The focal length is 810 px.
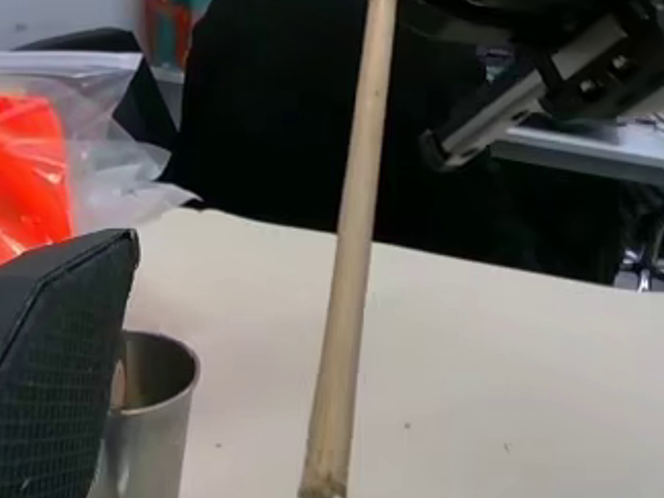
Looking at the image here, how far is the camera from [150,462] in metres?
0.33

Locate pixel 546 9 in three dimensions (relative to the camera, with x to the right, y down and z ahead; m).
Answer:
(0.049, -0.055, 0.181)

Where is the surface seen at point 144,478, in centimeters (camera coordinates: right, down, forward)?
(-7.6, 9.3, 33.0)

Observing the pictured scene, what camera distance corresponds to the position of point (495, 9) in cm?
17.1

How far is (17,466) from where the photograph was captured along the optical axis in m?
0.07

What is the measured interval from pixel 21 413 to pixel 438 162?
170 millimetres

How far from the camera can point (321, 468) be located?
0.10 metres

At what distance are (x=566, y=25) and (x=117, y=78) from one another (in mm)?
349

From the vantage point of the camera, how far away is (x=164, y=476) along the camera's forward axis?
13.33 inches

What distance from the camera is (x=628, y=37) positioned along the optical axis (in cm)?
19.3

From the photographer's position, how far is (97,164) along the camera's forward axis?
0.49 meters

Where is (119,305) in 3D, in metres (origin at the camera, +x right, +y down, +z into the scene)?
(-0.025, 0.007, 0.096)

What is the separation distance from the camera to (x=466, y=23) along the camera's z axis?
0.598ft

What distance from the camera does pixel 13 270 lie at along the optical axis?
0.08 metres

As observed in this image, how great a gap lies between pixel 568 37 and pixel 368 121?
8.7cm
